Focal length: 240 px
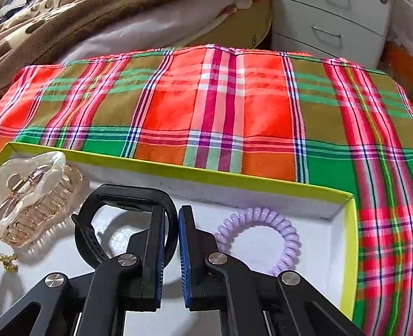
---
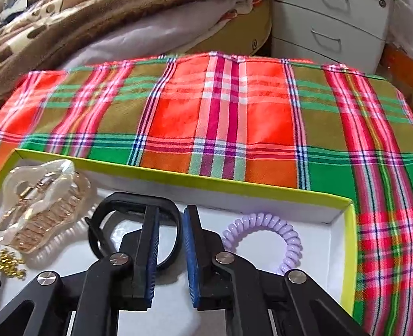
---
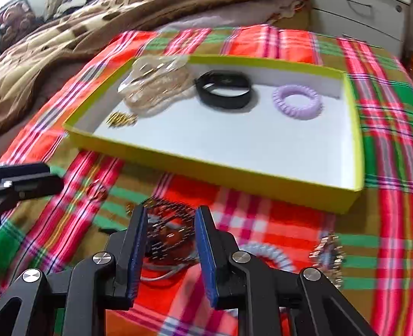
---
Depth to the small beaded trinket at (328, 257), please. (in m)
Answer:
0.139
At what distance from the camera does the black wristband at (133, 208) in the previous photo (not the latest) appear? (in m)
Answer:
0.147
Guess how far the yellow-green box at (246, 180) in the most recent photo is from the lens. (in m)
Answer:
0.161
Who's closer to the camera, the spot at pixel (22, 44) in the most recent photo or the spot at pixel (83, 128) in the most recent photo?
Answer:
spot at pixel (83, 128) in the most recent photo
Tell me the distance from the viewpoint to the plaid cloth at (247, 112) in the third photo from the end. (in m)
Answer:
0.191
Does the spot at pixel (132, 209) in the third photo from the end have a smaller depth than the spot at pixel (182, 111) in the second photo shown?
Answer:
yes
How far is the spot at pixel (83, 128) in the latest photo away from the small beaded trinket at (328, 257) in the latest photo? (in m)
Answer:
0.272
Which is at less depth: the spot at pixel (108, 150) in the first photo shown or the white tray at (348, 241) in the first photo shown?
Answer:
white tray at (348, 241) in the first photo shown
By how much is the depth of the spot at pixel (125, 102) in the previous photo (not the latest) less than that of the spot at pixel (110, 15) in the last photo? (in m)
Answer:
0.489
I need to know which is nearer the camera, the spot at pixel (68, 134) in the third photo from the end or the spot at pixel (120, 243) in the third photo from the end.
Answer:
spot at pixel (120, 243) in the third photo from the end
